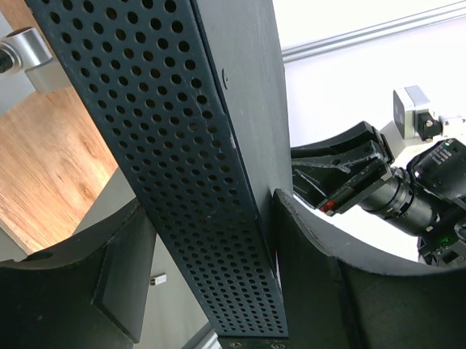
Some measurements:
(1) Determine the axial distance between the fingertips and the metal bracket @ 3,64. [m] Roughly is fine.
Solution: 0.19 m
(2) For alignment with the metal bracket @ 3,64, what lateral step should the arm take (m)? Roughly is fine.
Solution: left 0.21 m
